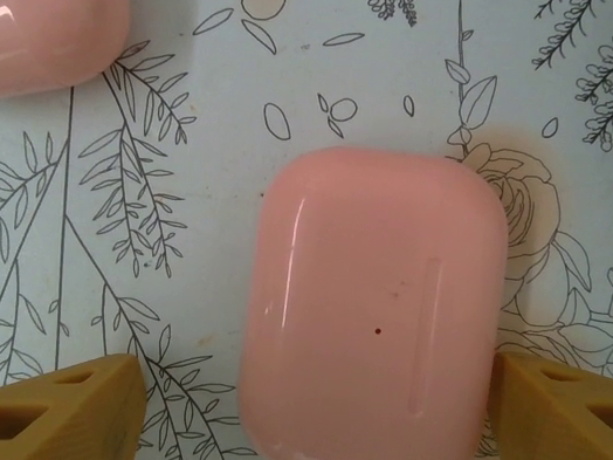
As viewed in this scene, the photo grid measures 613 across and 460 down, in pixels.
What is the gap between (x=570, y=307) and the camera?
3.77 inches

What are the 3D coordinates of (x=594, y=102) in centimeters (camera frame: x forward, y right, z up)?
(9.3, 6.0, 2.7)

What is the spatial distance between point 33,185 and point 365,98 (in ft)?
0.234

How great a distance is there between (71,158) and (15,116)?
15 mm

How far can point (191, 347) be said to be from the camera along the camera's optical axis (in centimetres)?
9.7

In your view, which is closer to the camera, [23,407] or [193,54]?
[23,407]

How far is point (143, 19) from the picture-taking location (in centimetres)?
9.4

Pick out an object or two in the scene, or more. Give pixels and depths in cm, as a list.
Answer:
- charging case [373,315]: 7.5 cm

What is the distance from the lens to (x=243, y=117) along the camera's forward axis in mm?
94

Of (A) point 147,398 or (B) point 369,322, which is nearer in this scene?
(B) point 369,322

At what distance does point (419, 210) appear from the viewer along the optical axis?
0.074 meters

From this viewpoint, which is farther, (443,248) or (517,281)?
(517,281)

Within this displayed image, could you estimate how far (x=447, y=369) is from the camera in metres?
0.075

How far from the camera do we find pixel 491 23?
9.3 cm

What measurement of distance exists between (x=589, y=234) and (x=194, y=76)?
8.8 centimetres

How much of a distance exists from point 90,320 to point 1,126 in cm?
4.4

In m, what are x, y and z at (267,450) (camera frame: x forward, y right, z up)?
(0.082, -0.007, -0.038)

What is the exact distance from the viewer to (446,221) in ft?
0.244
